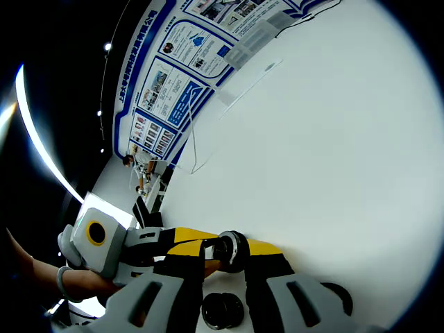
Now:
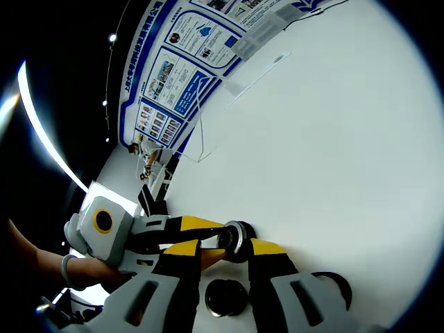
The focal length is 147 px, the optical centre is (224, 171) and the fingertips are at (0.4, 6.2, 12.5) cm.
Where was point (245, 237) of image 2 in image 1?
[240, 246]
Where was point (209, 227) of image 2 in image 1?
[203, 238]
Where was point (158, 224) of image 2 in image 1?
[151, 236]
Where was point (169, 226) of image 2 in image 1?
[163, 238]
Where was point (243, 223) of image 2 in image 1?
[237, 233]
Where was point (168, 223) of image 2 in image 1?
[162, 235]
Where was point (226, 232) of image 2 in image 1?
[221, 242]
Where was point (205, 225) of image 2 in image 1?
[199, 236]
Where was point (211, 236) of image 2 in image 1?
[206, 246]
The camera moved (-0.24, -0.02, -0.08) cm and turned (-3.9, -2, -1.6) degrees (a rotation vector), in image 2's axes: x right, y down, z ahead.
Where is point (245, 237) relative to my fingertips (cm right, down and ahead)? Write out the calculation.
Match in image 1: (240, 246)
Lens distortion: small
Without the rotation = (240, 246) rotated by (3.9, 2, 1.6) degrees = (243, 235)
Shift in x = 243 - 245 = -2 px, too small to triangulate
Depth by eye ≈ 12.1 cm
Right of the camera ≈ 1.9 cm
Down from the camera ≈ 5.9 cm
From the fingertips = (right, down, depth) - fingertips = (1.9, 5.9, 12.1) - (0.4, 6.2, 12.5) = (1.5, -0.3, -0.4) cm
Between the fingers? yes
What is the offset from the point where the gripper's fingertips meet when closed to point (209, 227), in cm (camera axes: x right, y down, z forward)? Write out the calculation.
Match in image 1: (203, 238)
Lens distortion: small
Without the rotation = (203, 238) rotated by (3.9, 2, 1.6) degrees = (207, 225)
Shift in x = 207 - 209 = -2 px, too small to triangulate
Depth by eye ≈ 14.0 cm
Right of the camera ≈ -1.6 cm
Down from the camera ≈ 5.6 cm
From the fingertips = (right, down, depth) - fingertips = (-1.6, 5.6, 14.0) - (0.4, 6.2, 12.5) = (-2.0, -0.6, 1.5) cm
Between the fingers? maybe
